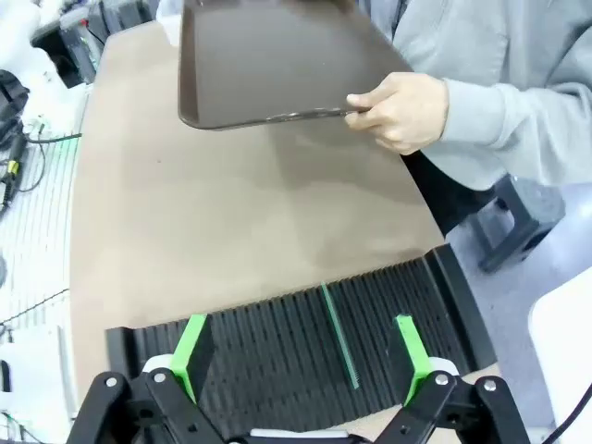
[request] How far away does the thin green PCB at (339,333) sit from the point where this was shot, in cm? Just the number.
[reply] 39.3
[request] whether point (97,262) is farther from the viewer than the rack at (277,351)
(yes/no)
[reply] Yes
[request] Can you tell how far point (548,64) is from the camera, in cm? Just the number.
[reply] 31.5
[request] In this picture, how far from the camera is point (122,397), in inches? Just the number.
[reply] 3.2
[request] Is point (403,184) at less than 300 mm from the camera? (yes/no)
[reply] No
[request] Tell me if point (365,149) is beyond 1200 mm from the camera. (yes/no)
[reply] No
